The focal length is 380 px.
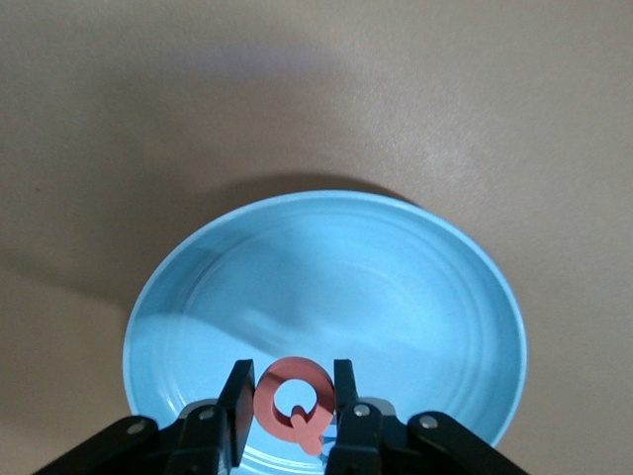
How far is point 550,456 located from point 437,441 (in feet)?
0.651

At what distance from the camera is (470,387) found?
208mm

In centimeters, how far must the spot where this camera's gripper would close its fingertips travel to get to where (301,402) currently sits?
5.9

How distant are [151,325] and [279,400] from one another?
8.0cm

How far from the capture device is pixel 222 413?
0.380 feet

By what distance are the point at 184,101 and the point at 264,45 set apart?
4.3 centimetres

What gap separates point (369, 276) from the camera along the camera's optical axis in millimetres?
192

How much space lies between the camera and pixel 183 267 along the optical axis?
0.174 metres

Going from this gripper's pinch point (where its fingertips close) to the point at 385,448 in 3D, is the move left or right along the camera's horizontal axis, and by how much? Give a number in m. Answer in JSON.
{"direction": "right", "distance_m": 0.029}

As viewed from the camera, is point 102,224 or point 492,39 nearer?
point 492,39

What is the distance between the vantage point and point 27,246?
0.187 metres

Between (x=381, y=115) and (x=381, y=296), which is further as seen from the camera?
(x=381, y=296)

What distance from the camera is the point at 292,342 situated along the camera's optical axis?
202mm

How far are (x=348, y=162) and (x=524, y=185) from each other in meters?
0.087

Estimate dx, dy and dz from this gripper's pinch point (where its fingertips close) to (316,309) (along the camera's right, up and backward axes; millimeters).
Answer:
(10, 24, -33)

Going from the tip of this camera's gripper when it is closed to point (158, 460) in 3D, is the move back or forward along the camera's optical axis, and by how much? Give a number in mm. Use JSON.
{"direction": "back", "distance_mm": 60}

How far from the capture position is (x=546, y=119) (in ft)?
0.573

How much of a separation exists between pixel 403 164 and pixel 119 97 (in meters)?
0.131

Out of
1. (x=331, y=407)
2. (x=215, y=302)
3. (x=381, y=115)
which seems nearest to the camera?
(x=331, y=407)

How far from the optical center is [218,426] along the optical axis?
0.360 feet

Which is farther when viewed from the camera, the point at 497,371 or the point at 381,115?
the point at 497,371

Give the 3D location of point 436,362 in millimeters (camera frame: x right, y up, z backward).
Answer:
(65, -68, -209)

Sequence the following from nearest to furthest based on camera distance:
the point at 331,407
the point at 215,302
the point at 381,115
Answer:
the point at 331,407 → the point at 381,115 → the point at 215,302

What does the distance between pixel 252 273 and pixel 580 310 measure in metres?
0.177

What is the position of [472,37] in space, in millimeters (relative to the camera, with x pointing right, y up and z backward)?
(66, 87, -163)

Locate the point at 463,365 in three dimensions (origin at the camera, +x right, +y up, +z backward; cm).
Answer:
(7.9, -6.9, -20.7)

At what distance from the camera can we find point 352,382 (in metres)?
0.137
